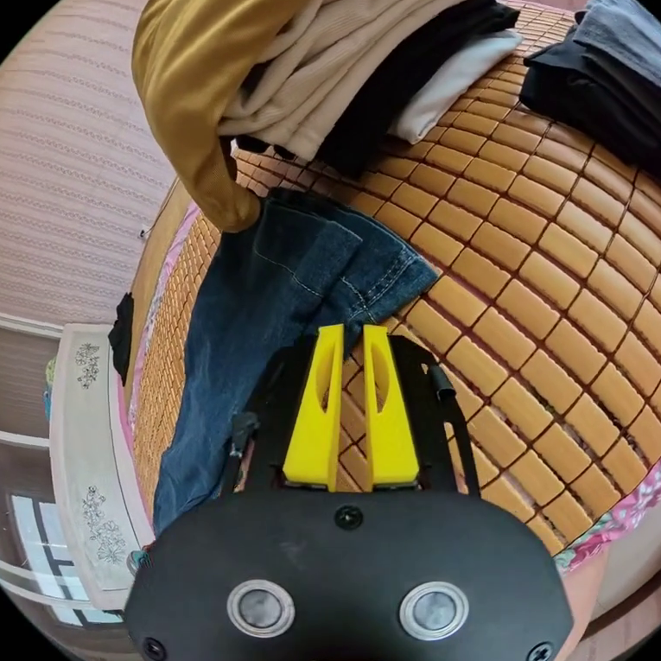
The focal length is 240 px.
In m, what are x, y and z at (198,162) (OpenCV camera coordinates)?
(-0.074, -0.090, 0.103)

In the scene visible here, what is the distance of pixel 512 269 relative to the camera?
119mm

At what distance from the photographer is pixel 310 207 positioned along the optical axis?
0.713 ft

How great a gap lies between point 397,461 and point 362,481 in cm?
13.1

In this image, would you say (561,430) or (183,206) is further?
(183,206)

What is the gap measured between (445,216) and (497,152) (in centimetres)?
7.1

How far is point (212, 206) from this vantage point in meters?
0.14

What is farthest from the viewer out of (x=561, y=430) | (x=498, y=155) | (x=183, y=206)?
(x=183, y=206)

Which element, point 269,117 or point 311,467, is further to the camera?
point 269,117

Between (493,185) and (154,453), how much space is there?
0.94 m

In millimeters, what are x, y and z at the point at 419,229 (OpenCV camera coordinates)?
(65, -75, 163)

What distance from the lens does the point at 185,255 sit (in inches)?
21.62

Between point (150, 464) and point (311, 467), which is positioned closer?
point (311, 467)

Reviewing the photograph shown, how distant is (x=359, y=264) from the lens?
18.0 cm

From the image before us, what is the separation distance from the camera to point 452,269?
145 mm

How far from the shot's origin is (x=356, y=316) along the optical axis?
0.18 m

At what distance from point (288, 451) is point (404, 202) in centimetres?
18.8

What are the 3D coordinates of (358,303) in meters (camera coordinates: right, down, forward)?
(0.020, -0.020, 0.178)

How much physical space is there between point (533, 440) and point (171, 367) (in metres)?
0.62

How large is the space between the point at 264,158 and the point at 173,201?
0.89m

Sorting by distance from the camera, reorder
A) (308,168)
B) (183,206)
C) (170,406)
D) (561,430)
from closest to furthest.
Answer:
(561,430)
(308,168)
(170,406)
(183,206)

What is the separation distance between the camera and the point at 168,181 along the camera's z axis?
111.9 centimetres

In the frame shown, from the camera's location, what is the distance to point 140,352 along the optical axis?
83.0 centimetres
